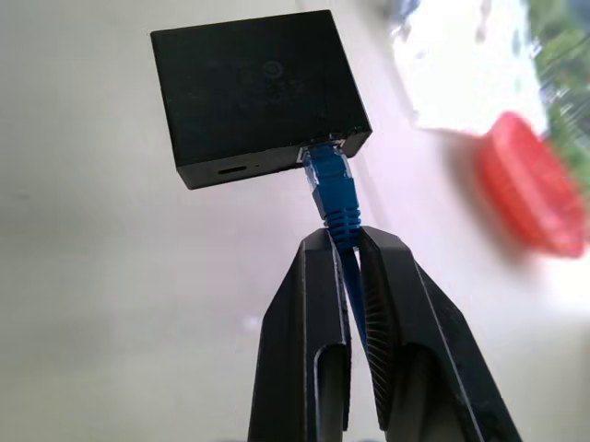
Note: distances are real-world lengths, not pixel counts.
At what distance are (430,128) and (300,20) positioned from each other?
23.2 centimetres

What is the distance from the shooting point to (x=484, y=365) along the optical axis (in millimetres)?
60

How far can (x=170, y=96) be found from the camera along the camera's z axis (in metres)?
0.094

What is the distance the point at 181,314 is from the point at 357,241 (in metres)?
0.087

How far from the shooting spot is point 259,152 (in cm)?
9.5

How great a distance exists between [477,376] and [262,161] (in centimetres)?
7.1

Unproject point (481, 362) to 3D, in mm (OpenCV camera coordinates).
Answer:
(32, 24, 60)

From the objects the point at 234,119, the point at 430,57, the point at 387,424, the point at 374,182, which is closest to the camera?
the point at 387,424

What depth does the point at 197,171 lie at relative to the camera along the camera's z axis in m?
0.096

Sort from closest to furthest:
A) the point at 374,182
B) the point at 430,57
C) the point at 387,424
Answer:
the point at 387,424
the point at 374,182
the point at 430,57

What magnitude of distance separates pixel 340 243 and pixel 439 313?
34 millimetres

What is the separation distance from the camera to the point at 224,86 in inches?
3.82

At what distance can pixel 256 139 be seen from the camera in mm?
95

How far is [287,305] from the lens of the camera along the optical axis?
67 mm

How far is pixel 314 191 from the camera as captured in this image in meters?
0.099

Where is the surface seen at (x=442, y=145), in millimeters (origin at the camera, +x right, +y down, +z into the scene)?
(128, -63, 305)

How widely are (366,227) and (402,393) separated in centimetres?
4.2

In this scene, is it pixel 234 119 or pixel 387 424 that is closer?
pixel 387 424

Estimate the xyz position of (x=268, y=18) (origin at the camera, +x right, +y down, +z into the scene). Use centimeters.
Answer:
(-0.6, -5.7, 10.3)

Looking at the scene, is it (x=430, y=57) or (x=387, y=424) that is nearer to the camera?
(x=387, y=424)

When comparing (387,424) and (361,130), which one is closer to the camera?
(387,424)

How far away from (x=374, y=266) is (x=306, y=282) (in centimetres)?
1.5

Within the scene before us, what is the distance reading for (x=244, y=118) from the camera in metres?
0.096
